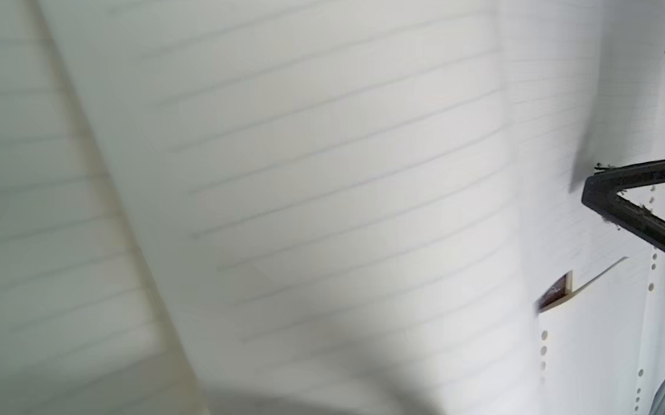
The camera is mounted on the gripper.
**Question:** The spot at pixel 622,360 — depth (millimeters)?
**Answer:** 351 millimeters.

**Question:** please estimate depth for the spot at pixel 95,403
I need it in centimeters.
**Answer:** 8.8 centimeters.

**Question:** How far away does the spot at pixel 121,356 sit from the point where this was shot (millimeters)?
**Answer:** 91 millimeters.

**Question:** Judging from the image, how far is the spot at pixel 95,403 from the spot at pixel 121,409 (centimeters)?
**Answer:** 0.6 centimeters.

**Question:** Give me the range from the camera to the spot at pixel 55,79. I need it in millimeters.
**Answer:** 72 millimeters.

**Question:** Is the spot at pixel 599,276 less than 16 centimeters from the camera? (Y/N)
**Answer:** N.

